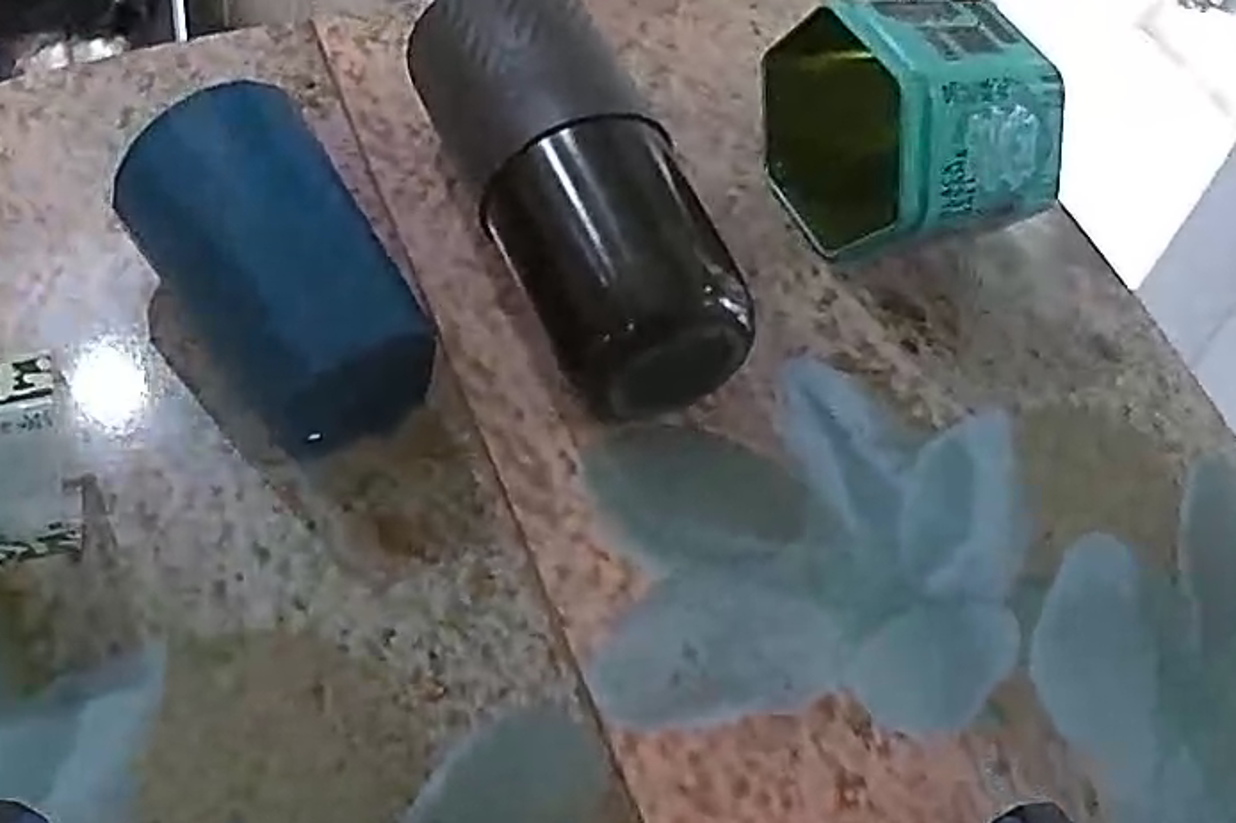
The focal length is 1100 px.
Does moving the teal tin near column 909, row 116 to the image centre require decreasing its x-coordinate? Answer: yes
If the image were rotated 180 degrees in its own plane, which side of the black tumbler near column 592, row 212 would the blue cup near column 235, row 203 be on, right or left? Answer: right
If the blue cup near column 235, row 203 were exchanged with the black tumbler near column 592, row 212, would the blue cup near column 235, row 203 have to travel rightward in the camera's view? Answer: yes
